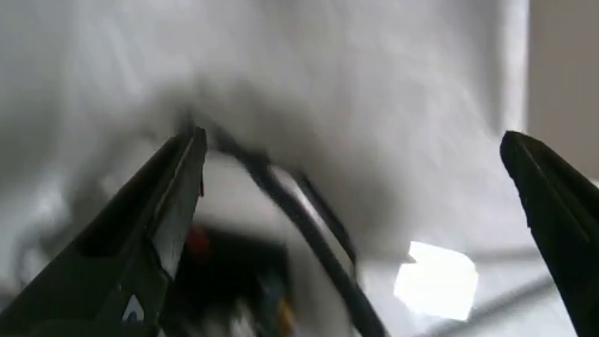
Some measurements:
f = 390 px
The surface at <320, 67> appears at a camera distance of 0.766 m.
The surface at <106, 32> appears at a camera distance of 0.839 m.
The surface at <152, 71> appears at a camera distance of 0.827 m.
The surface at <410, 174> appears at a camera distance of 0.738 m.
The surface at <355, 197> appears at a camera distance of 0.757 m.
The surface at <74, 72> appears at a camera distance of 0.844 m.
